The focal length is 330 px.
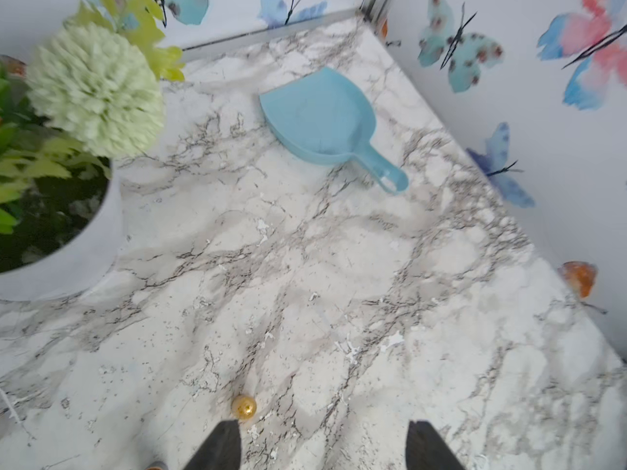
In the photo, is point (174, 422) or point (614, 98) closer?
point (174, 422)

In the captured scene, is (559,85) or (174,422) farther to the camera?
(559,85)

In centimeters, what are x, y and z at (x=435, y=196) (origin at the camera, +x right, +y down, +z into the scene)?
(17.0, -4.9, 45.6)

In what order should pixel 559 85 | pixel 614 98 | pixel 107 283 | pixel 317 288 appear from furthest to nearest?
pixel 559 85
pixel 614 98
pixel 317 288
pixel 107 283

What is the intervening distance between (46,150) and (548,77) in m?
0.574

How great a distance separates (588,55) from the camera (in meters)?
0.420

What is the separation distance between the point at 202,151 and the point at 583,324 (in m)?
0.566

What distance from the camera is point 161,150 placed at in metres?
0.350

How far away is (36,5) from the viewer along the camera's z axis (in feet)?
1.012

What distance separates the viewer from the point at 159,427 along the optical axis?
26.2 centimetres

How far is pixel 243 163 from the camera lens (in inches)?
14.81

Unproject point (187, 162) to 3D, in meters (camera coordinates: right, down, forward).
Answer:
(-0.134, -0.071, 0.354)

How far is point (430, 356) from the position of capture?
0.365m

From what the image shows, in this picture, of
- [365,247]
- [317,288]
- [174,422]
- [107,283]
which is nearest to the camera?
[174,422]

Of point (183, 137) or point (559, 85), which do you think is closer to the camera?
point (183, 137)

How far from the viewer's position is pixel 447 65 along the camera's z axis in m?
0.556

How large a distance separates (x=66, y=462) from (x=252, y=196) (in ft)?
0.853

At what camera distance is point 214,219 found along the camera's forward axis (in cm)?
34.1

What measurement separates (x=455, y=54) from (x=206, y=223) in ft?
1.560

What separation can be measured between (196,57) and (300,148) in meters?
0.172

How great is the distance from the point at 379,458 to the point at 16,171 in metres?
0.345

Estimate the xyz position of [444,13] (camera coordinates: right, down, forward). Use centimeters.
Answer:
(20.6, -32.5, 52.4)

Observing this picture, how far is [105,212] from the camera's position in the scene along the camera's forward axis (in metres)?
0.228
